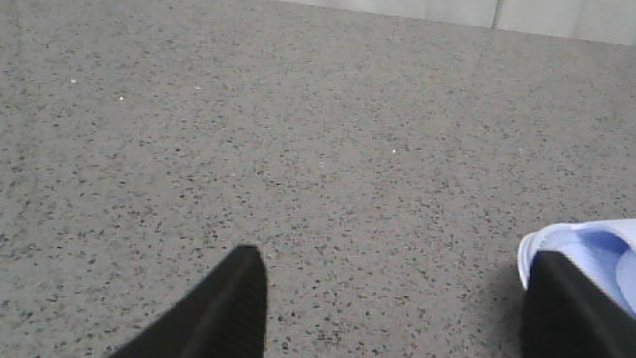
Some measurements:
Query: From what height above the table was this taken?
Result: 0.208 m
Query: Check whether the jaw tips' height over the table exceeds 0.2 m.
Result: no
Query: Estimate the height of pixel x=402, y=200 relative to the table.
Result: 0.000 m
